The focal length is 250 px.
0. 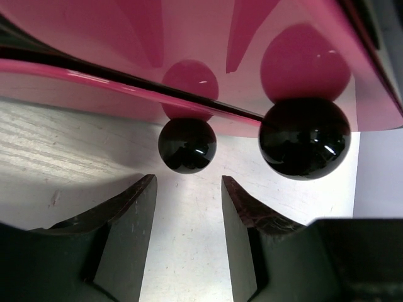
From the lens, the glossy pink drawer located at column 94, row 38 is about 5.3 centimetres away.
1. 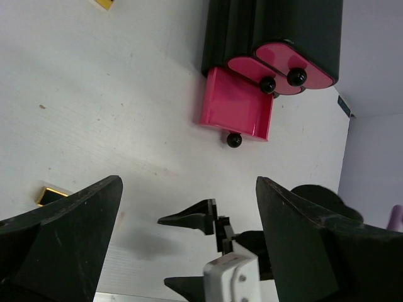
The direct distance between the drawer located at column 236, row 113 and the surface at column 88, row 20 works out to 30.5 centimetres.
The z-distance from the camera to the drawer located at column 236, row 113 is 51.0 centimetres.
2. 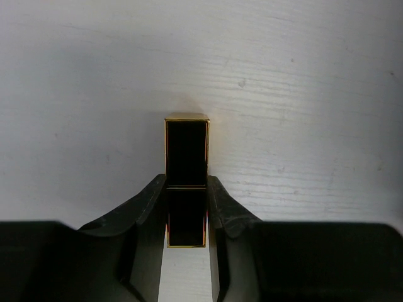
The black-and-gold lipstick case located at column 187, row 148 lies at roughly 12.7 centimetres from the camera.
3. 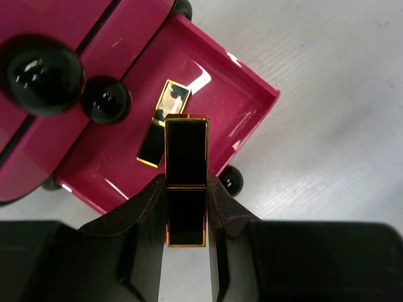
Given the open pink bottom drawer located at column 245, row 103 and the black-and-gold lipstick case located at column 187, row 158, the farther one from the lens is the open pink bottom drawer.
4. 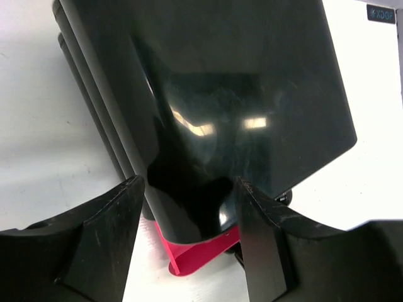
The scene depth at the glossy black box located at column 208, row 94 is 14.4 centimetres.
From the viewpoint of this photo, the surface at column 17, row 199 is 25.6 centimetres away.
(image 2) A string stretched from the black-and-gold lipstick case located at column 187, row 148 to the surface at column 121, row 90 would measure 5.0 centimetres.
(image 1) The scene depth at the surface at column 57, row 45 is 32.4 centimetres.
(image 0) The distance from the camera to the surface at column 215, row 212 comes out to 20.4 centimetres.
